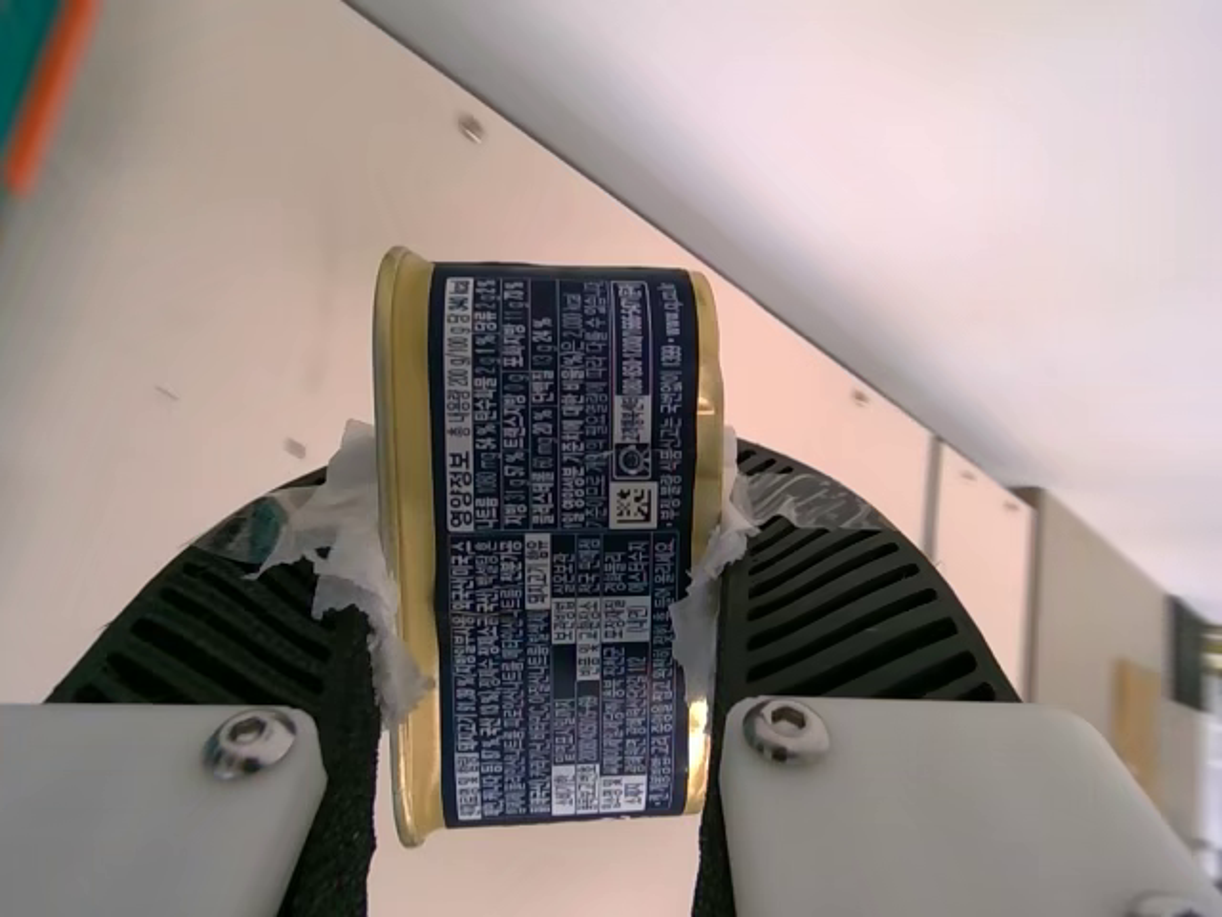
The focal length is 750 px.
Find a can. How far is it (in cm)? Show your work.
Position in the image: (548, 396)
Edge pixels: (542, 269), (567, 818)
Size in the image = sqrt((567 - 542)**2 + (818 - 269)**2) = 550 px
Actual size ~ 8.1 cm
Distance = focal length * actual size / size in the image = 750 * 8.1 / 550 = 11.0 cm
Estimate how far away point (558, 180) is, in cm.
46.8
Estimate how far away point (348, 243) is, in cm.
37.4
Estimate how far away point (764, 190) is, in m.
0.519
